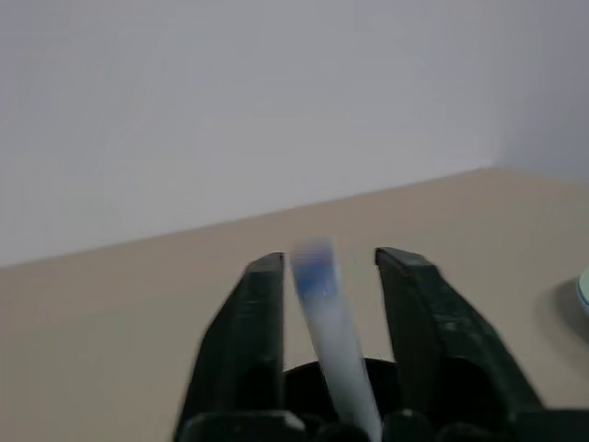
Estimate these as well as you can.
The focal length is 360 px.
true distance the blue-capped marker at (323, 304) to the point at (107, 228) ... 523 mm
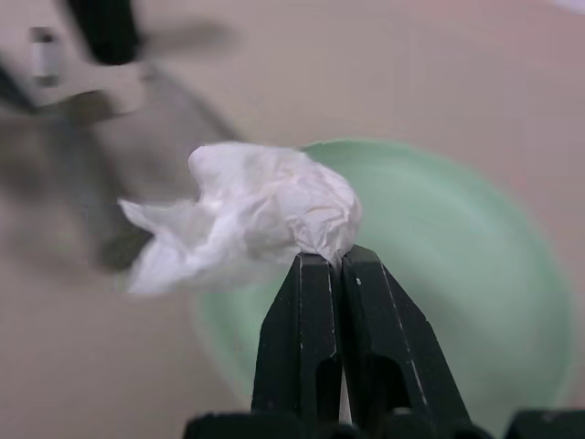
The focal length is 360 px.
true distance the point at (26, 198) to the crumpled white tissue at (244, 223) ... 215 mm
